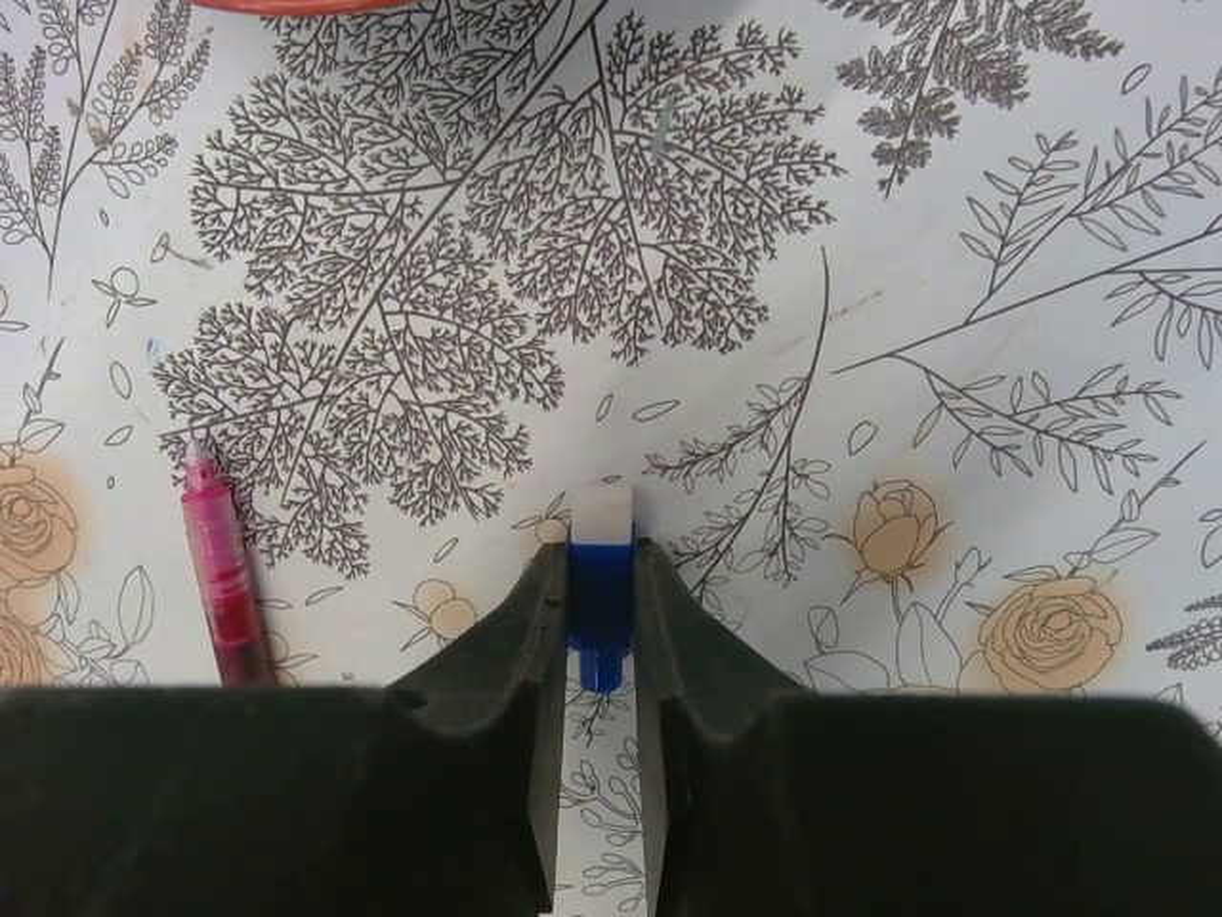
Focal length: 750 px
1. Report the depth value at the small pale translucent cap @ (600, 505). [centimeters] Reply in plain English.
About 15 centimeters from the camera.
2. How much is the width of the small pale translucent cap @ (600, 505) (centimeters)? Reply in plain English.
Probably around 1 centimeter.
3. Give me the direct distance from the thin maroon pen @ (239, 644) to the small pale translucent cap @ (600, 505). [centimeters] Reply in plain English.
8 centimeters or so.
